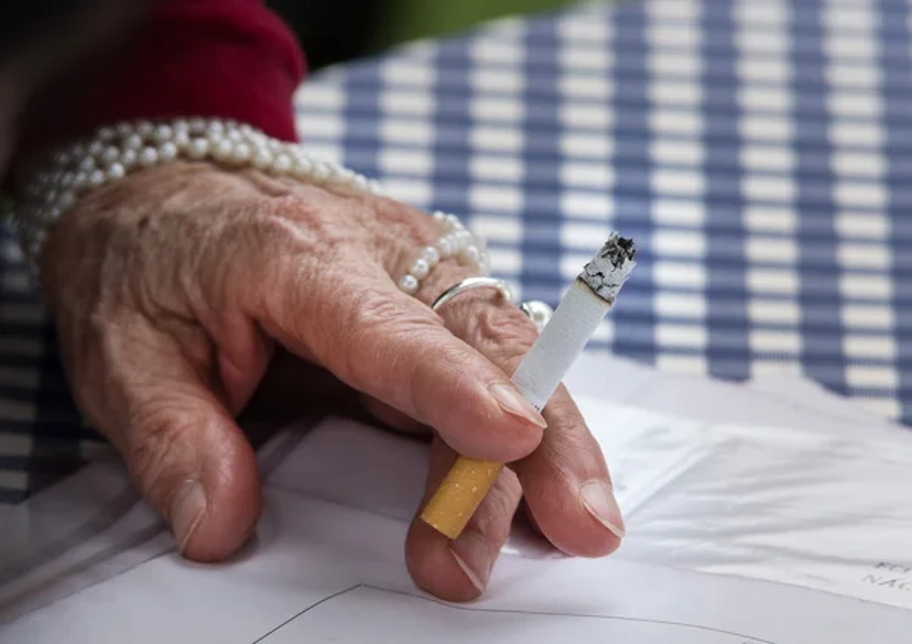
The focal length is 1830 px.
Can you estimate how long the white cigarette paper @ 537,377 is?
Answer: roughly 7.2cm
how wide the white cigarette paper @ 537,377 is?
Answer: roughly 0.8cm
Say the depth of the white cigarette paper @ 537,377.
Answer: roughly 38.5cm
